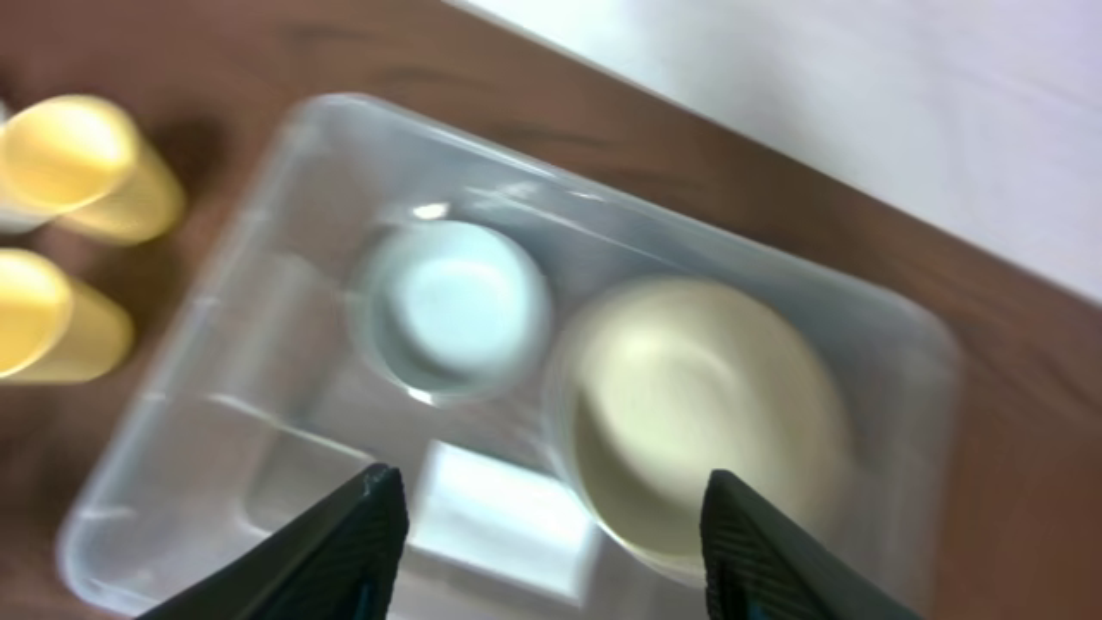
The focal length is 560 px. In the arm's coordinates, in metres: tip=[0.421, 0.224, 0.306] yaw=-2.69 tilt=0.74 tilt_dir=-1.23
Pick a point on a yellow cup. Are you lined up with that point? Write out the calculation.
Yellow cup: pixel (66, 334)
Going straight down, the gripper lands at: (504, 490)
Offset right in the image: about -0.252 m
Offset up in the image: about 0.082 m
Image right, in the arm's axes = (cos(yaw), sin(yaw)) = (cos(-2.69), sin(-2.69)) = (-0.900, -0.436)
Image up, in the arm's axes = (-sin(yaw), cos(yaw)) = (0.436, -0.900)
Move = offset right * image right + offset up * image up = -0.252 * (-0.900, -0.436) + 0.082 * (0.436, -0.900) = (0.263, 0.036) m
Goal = tip + move = (0.421, 0.224) + (0.263, 0.036) = (0.684, 0.260) m
Length of the move = sqrt(0.263^2 + 0.036^2) = 0.265 m
Lined up (within 0.02 m)? 0.265 >= 0.02, so no
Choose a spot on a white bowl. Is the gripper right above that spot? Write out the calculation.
White bowl: pixel (450, 300)
Going straight down, the gripper lands at: (504, 490)
Offset right in the image: about -0.044 m
Offset up in the image: about 0.134 m
Image right, in the arm's axes = (cos(yaw), sin(yaw)) = (cos(-2.69), sin(-2.69)) = (-0.900, -0.436)
Image up, in the arm's axes = (-sin(yaw), cos(yaw)) = (0.436, -0.900)
Move = offset right * image right + offset up * image up = -0.044 * (-0.900, -0.436) + 0.134 * (0.436, -0.900) = (0.098, -0.101) m
Goal = tip + move = (0.421, 0.224) + (0.098, -0.101) = (0.519, 0.123) m
Length of the move = sqrt(0.098^2 + (-0.101)^2) = 0.141 m
Lined up (within 0.02 m)? 0.141 >= 0.02, so no
